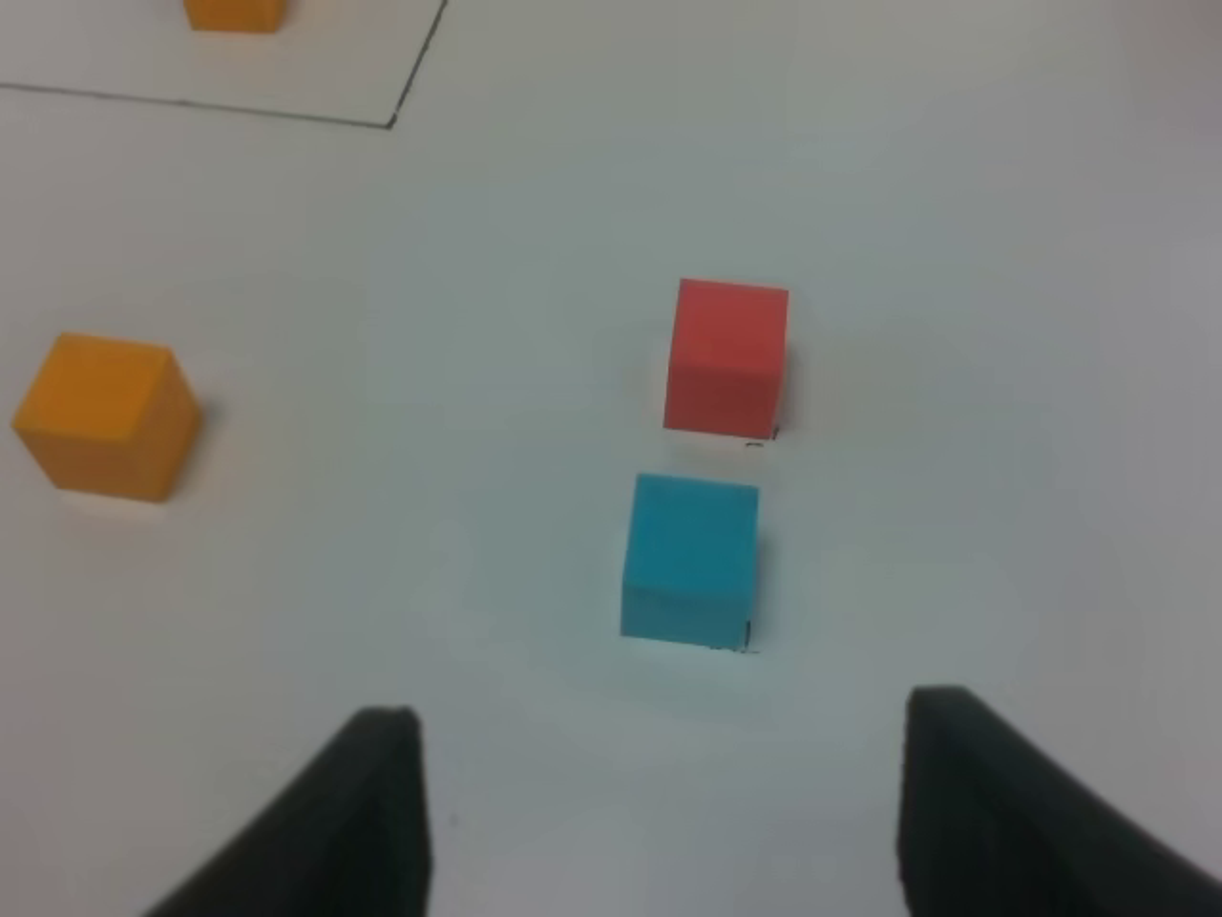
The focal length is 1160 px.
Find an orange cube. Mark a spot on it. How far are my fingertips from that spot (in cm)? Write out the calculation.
Where the fingertips would meet: pixel (639, 750), depth ~ 12.0 cm
Orange cube: pixel (105, 415), depth ~ 39.2 cm
Ahead = object depth - fingertip depth = 39.2 - 12.0 = 27.2 cm
Right of the fingertips ~ -17.3 cm
Down from the fingertips ~ -4.5 cm
Distance = sqrt(ahead**2 + right**2 + down**2) = sqrt(27.2**2 + (-17.3)**2 + (-4.5)**2) = 32.5 cm
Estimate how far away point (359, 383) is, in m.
0.452
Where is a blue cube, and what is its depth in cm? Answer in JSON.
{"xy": [690, 556], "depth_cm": 36.9}
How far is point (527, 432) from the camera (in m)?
0.441
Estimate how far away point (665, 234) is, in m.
0.503
